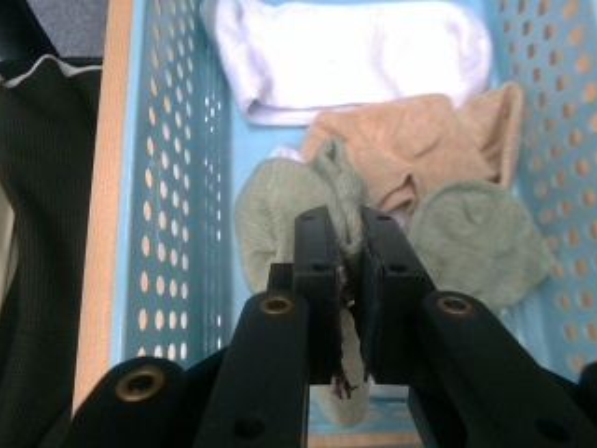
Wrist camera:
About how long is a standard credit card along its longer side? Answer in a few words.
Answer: About 8.6 centimetres
Quick one: depth of the blue basket near column 159, row 187, in meters? Reply in plain English.
Answer: It's roughly 0.186 m from the lens.
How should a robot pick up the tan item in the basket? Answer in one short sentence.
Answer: Pinch a raised fold of the soft fabric and lift slowly so it doesn't drag its neighbours along.
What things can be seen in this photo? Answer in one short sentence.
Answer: There is a blue plastic basket with white, tan and grey-green socks in it, a black gripper, and some dark fabric off to the left.
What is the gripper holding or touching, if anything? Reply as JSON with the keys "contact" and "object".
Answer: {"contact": true, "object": "grey-green sock"}
